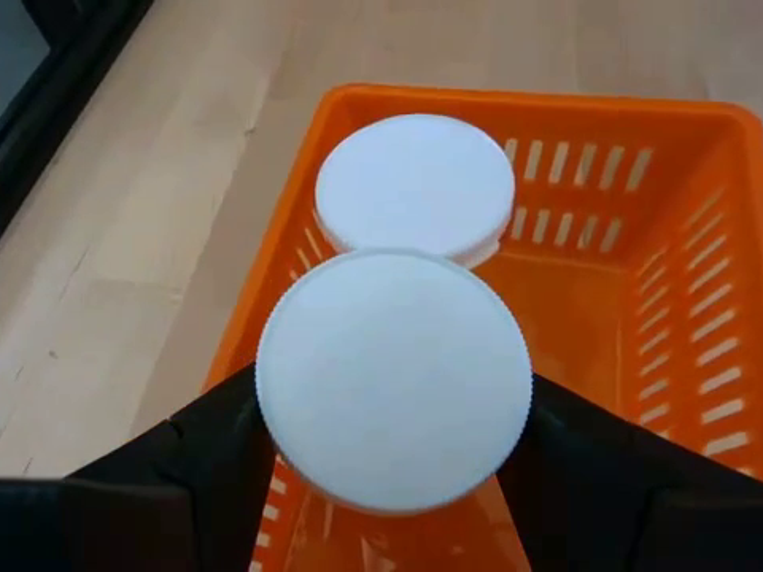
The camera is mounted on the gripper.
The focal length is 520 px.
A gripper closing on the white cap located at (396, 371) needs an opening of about 44 millimeters.
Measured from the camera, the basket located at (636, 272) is 164 millimeters away.
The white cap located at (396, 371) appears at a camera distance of 84 millimeters.
